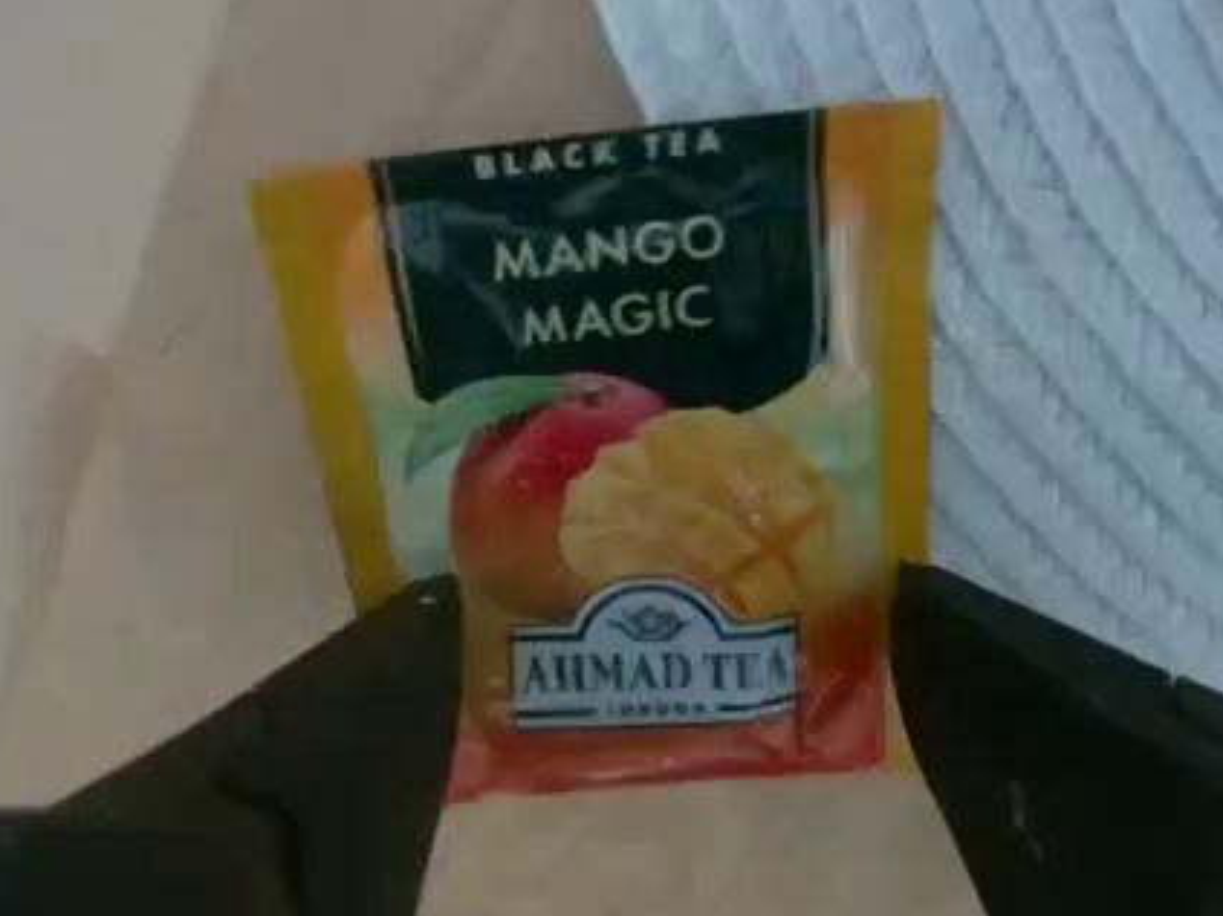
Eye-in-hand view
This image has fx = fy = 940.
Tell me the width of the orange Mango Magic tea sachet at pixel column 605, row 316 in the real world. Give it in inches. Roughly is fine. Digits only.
2
